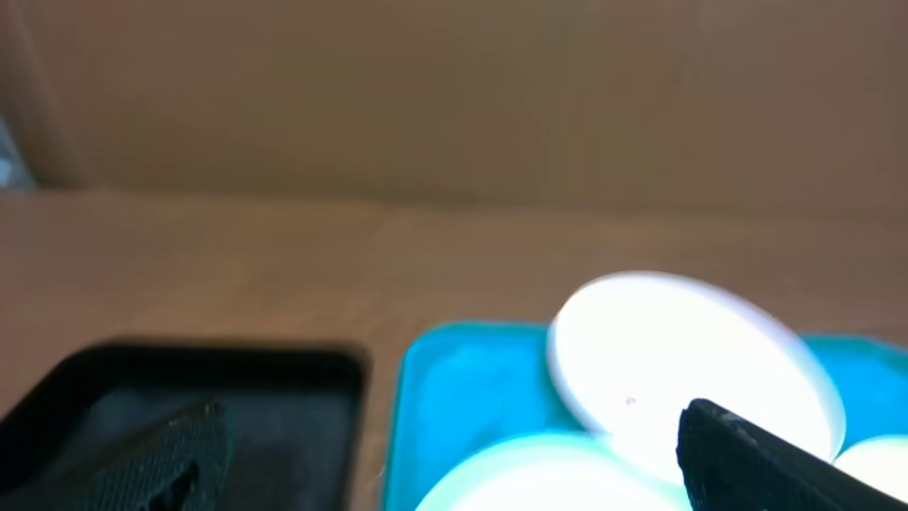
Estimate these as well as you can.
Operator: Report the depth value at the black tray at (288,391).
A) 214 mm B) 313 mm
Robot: B)
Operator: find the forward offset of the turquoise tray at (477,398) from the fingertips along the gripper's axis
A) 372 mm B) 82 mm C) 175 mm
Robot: C)
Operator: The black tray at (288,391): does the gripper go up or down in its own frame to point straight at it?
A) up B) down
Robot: B)
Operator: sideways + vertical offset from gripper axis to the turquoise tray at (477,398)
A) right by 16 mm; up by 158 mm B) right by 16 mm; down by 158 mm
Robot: B)
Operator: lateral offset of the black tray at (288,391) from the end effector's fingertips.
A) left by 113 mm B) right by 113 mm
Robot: A)
